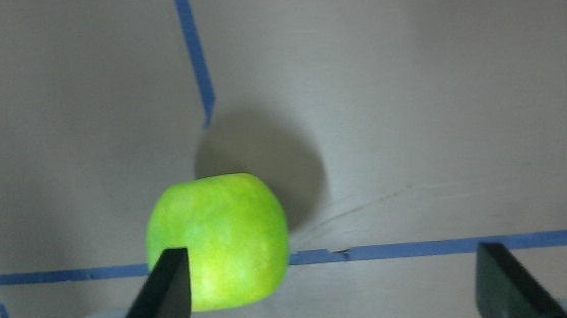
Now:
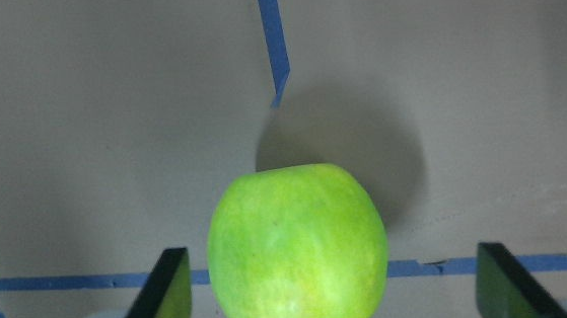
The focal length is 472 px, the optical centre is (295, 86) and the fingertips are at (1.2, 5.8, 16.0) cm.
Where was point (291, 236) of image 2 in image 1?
[200, 231]
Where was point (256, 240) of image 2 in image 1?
[175, 235]
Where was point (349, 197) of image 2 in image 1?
[251, 200]
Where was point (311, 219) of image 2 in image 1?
[216, 218]
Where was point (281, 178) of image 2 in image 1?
[198, 187]
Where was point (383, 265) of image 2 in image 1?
[282, 253]
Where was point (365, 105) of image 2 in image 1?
[276, 125]
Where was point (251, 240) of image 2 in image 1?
[172, 235]
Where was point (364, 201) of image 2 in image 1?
[266, 202]
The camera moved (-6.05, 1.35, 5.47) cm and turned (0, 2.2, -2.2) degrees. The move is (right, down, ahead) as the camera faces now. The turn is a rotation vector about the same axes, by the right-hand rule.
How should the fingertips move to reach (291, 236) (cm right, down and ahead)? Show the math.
Same point in image 1: (200, 231)
Lens distortion: small
With the camera's turn undone = (200, 231) rotated by (0, -2.2, 2.2) degrees = (175, 228)
Disparity in x = 175 - 291 = -116 px
Pixels from centre = 175 - 295 = -120 px
Depth = (focal length * move right - pixels from centre * move ahead) / disparity = (472 * (-6.05) - (-120) * 5.47) / (-116) = (-2855.6 - (-656.4)) / (-116) = -2199.2 / (-116) = 19.0 cm
Right of the camera = (x - centre x) * depth / focal length = (291 - 295) * 19.0 / 472 = -0.2 cm
Down from the camera = (y - centre y) * depth / focal length = (236 - 86) * 19.0 / 472 = 6.0 cm
From the fingertips = (right, down, depth) - fingertips = (-0.2, 6.0, 19.0) - (1.2, 5.8, 16.0) = (-1.4, 0.2, 3.0) cm
Would closing now pinch that exact spot? no
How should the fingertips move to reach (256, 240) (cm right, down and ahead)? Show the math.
Same point in image 1: (175, 235)
Lens distortion: small
With the camera's turn undone = (175, 235) rotated by (0, -2.2, 2.2) degrees = (150, 231)
Disparity in x = 150 - 256 = -106 px
Pixels from centre = 150 - 295 = -145 px
Depth = (focal length * move right - pixels from centre * move ahead) / disparity = (472 * (-6.05) - (-145) * 5.47) / (-106) = (-2855.6 - (-793.15)) / (-106) = -2062.45 / (-106) = 19.5 cm
Right of the camera = (x - centre x) * depth / focal length = (256 - 295) * 19.5 / 472 = -1.6 cm
Down from the camera = (y - centre y) * depth / focal length = (240 - 86) * 19.5 / 472 = 6.4 cm
From the fingertips = (right, down, depth) - fingertips = (-1.6, 6.4, 19.5) - (1.2, 5.8, 16.0) = (-2.8, 0.6, 3.5) cm
Would closing now pinch that exact spot? no
